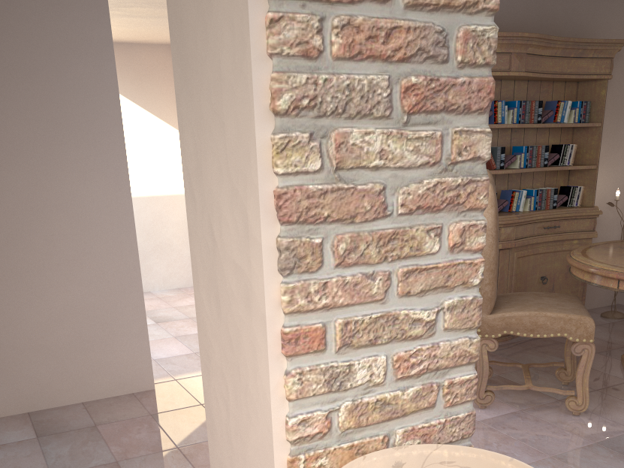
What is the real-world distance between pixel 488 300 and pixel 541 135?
213 cm

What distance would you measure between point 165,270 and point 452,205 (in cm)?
603

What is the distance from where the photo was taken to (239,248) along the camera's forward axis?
3.94 ft

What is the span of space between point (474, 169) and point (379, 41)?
0.94ft

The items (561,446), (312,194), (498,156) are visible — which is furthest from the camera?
(498,156)

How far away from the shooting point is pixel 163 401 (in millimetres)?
3828

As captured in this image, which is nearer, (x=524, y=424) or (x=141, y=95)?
(x=524, y=424)

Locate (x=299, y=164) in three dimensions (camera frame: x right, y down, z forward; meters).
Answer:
(-0.02, -0.10, 1.11)

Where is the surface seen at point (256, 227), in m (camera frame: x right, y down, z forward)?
(-0.09, -0.01, 1.12)

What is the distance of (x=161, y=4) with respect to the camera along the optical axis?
4944mm

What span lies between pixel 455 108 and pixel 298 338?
476mm

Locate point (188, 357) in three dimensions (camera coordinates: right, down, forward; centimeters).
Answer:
(-86, 84, 468)

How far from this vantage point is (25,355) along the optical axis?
12.1ft

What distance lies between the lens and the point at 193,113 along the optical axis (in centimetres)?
134

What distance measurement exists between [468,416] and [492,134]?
388 cm

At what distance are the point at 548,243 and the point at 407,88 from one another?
13.7ft

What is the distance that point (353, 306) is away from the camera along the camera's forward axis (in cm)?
119

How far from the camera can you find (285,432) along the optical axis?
116 centimetres

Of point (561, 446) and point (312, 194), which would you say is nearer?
point (312, 194)

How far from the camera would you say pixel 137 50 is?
6770mm

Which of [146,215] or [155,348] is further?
[146,215]

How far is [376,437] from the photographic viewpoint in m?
1.24

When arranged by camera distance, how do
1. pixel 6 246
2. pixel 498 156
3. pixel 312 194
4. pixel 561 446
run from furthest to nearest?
pixel 498 156 → pixel 6 246 → pixel 561 446 → pixel 312 194
